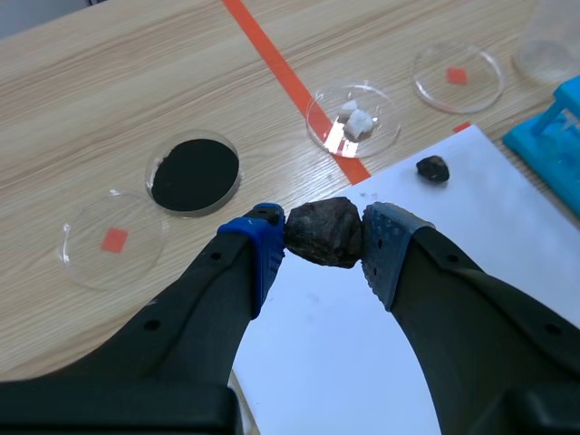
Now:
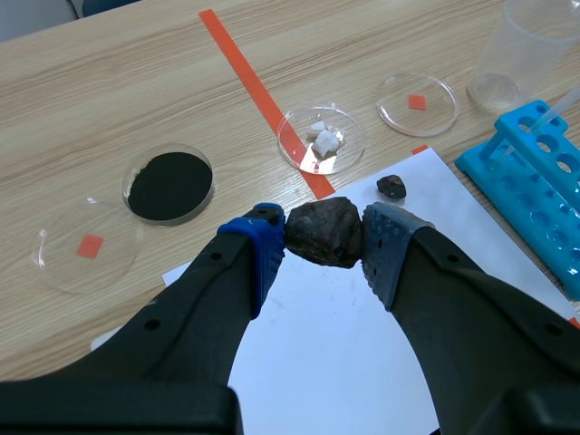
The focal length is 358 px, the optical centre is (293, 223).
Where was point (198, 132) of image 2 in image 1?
[221, 117]
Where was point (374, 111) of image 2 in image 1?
[410, 87]
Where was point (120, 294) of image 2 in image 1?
[148, 290]
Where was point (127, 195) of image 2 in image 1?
[150, 185]
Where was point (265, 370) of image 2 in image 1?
[303, 369]
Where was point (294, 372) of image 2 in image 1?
[334, 372]
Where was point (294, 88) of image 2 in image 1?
[321, 66]
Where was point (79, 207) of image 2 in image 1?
[102, 200]
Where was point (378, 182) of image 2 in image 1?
[418, 164]
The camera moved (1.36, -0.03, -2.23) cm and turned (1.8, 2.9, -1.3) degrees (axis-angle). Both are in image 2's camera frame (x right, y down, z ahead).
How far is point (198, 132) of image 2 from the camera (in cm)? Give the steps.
Same point in image 1: (221, 117)
Lens distortion: small
With the camera's turn undone = (221, 117) rotated by (-1.8, -2.9, 1.3) degrees = (205, 126)
Shift in x = 205 - 198 = 7 px, too small to triangulate
Depth by eye ~ 38.2 cm
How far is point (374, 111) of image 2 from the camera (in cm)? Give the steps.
Same point in image 1: (410, 87)
Lens distortion: small
With the camera's turn undone = (410, 87) rotated by (-1.8, -2.9, 1.3) degrees = (392, 104)
Shift in x = 392 - 374 = 18 px
Pixels from centre = 392 - 293 = 99 px
Depth = (focal length * move right - pixels from centre * move ahead) / shift = (358 * 1.36 - 99 * (-2.23)) / 18 = (486.88 - (-220.77)) / 18 = 707.65 / 18 = 39.3 cm
